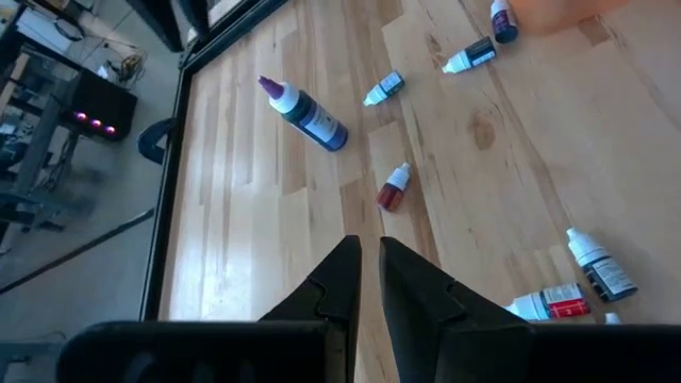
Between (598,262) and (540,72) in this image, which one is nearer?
(598,262)

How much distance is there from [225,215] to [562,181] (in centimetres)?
38.9

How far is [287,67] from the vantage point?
1.669ft

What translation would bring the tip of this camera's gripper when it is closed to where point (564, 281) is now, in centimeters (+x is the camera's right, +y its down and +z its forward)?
(13.8, 3.9, 11.8)

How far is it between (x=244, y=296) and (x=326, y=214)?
0.14 metres

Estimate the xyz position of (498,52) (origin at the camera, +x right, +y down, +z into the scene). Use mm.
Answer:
(144, -132, 317)

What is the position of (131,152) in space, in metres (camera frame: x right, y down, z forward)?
(-1.782, -0.358, 2.883)

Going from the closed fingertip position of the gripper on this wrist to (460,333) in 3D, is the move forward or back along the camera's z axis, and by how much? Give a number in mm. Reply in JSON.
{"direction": "back", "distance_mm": 56}

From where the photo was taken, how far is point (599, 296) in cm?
21.3

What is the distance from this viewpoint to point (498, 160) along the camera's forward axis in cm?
28.2

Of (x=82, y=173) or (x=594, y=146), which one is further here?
(x=82, y=173)

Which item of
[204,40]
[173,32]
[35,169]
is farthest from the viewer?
[35,169]

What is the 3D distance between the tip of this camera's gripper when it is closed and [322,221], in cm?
25.9

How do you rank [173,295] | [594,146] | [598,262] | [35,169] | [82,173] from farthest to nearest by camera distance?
[82,173], [35,169], [173,295], [594,146], [598,262]

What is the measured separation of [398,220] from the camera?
0.32 metres

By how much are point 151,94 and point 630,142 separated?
357.3cm

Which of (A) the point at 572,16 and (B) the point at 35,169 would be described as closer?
(A) the point at 572,16

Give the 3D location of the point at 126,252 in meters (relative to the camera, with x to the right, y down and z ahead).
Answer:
(-1.456, 0.387, 2.298)

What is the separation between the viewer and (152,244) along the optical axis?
0.52 meters

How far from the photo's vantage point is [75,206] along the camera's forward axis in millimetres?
3108

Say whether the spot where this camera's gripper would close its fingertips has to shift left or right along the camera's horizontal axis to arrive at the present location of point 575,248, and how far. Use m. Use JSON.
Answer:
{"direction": "right", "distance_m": 0.140}

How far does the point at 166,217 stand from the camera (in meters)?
0.54

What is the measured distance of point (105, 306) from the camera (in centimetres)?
219.1

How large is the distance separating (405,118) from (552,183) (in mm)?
151

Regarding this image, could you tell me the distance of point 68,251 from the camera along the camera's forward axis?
286.9cm

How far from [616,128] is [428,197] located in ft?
0.47

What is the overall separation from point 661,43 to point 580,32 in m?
0.05
